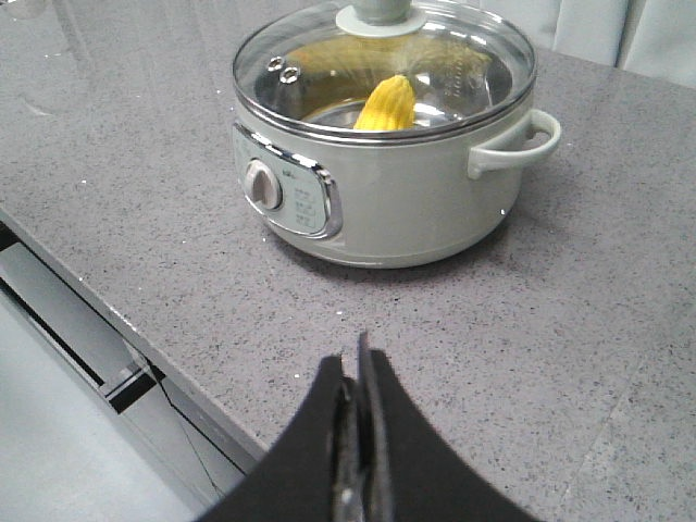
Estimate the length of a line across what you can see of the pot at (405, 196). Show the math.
Actual span ≈ 23.4 cm
Opposite edges: (234, 136), (560, 130)
Span in pixels = √((560 - 234)² + (136 - 130)²) = 326 px
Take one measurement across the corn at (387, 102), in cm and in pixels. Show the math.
Actual span ≈ 4.3 cm
Opposite edges: (365, 102), (414, 102)
Span in pixels = 414 - 365 = 49 px
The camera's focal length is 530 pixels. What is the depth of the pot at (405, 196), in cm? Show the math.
Distance from the camera = focal length · actual span / span in pixels = 530 · 23.4 / 326 = 38.0 cm
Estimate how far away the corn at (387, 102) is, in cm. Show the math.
Distance from the camera = focal length · actual span / span in pixels = 530 · 4.3 / 49 = 46.5 cm
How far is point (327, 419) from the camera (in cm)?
8.5
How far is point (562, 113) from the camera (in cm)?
61.2
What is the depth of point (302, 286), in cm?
43.9
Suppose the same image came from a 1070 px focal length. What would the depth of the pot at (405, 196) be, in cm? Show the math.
Distance from the camera = focal length · actual span / span in pixels = 1070 · 23.4 / 326 = 76.8 cm
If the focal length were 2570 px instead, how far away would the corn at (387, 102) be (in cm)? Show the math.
Distance from the camera = focal length · actual span / span in pixels = 2570 · 4.3 / 49 = 225.5 cm
